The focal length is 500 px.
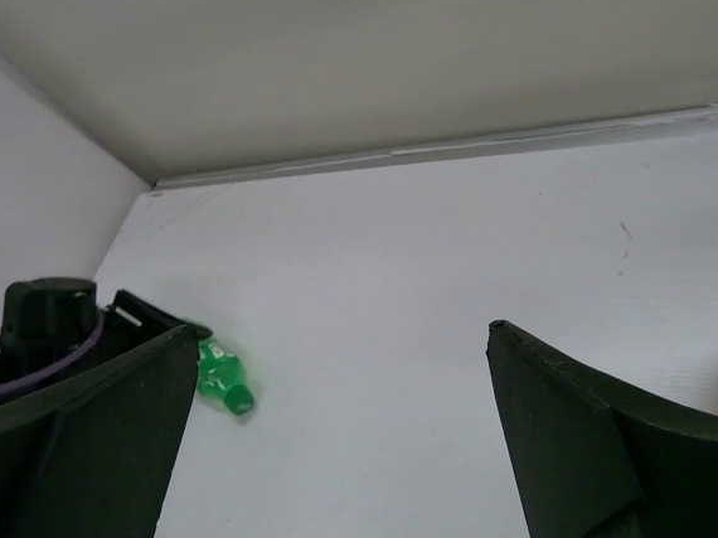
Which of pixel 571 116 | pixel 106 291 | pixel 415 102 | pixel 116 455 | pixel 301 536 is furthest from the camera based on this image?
pixel 106 291

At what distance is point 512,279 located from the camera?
0.529m

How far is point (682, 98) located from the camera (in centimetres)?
55.1

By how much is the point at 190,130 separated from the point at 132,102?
0.325 feet

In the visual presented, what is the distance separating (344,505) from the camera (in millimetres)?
481

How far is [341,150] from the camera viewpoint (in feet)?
2.547

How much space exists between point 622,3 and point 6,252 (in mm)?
897

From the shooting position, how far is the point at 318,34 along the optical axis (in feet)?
1.968

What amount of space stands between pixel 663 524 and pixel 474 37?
1.885ft

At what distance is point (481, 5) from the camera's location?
517 millimetres

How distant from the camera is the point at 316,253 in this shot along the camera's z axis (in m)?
0.670

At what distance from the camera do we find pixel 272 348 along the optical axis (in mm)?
620

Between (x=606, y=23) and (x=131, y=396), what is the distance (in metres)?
0.567

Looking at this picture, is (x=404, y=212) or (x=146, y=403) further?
(x=404, y=212)

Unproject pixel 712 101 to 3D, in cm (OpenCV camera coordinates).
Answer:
(39.1, -18.5, 54.3)

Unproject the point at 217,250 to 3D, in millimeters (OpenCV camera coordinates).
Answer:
(-218, -29, 766)

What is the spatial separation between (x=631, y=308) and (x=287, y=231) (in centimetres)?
45.0

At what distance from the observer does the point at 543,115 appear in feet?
2.036

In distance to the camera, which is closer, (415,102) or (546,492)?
(546,492)

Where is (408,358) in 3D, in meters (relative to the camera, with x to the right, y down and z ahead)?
(0.053, 0.096, 0.533)

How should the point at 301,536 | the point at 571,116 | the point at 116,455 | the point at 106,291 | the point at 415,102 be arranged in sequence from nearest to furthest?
the point at 116,455, the point at 301,536, the point at 571,116, the point at 415,102, the point at 106,291

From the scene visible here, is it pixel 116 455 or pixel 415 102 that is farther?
pixel 415 102

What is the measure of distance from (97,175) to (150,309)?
480 mm
